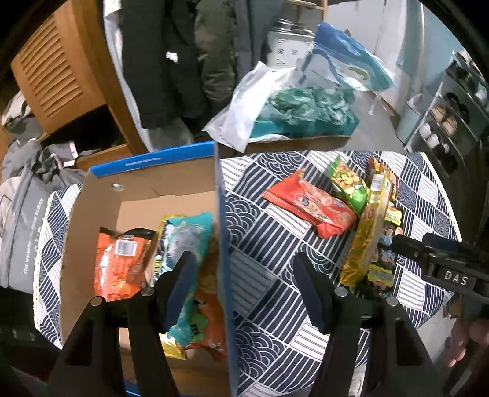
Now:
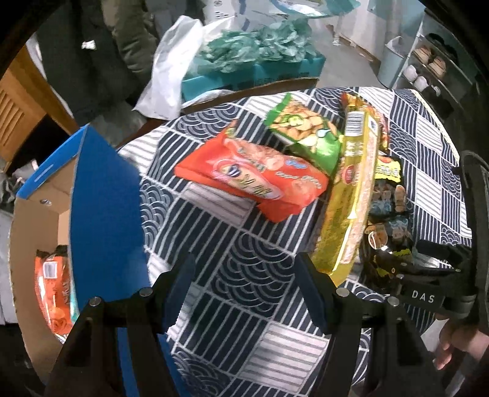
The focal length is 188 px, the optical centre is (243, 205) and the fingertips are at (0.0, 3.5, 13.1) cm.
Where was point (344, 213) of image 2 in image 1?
[364, 238]
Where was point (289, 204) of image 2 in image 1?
[337, 227]
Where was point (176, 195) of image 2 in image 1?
[261, 210]
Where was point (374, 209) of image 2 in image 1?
[380, 240]
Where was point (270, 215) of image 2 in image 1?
[323, 233]
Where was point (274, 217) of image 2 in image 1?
[325, 235]
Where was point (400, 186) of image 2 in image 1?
[400, 228]
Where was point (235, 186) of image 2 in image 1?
[307, 211]
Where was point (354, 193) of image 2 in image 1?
[371, 226]
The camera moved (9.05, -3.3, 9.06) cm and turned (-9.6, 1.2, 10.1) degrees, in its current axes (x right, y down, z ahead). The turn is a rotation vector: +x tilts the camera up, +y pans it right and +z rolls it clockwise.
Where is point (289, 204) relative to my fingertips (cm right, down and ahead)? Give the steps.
In image 1: (337, 227)
Lens distortion: too large to triangulate
Estimated depth ~ 16.2 cm
Right of the camera = (x - centre x) * depth / focal length = (289 - 243) * 16.2 / 188 = 4.0 cm
Down from the camera = (y - centre y) * depth / focal length = (204 - 205) * 16.2 / 188 = -0.1 cm
From the fingertips = (right, down, depth) - fingertips = (4.0, -0.1, 16.2) - (0.0, 3.5, 13.1) = (4.0, -3.6, 3.1) cm
Would the fingertips close on that exact spot? no
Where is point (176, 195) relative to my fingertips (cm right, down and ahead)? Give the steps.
In image 1: (261, 210)
Lens distortion: small
With the camera's turn undone = (261, 210) rotated by (9.6, -1.2, -10.1) degrees = (255, 176)
Parallax in x = 255 - 176 = 79 px
Pixels from centre = 255 - 243 = 12 px
Depth = (focal length * move right - pixels from centre * move ahead) / parallax = (188 * 9.05 - 12 * 9.06) / 79 = (1701.4 - 108.72) / 79 = 1592.68 / 79 = 20.2 cm
Right of the camera ~ -7.5 cm
Down from the camera ~ -1.1 cm
From the fingertips = (right, down, depth) - fingertips = (-7.5, -1.1, 20.2) - (0.0, 3.5, 13.1) = (-7.5, -4.6, 7.1) cm
Would the fingertips close on that exact spot? no
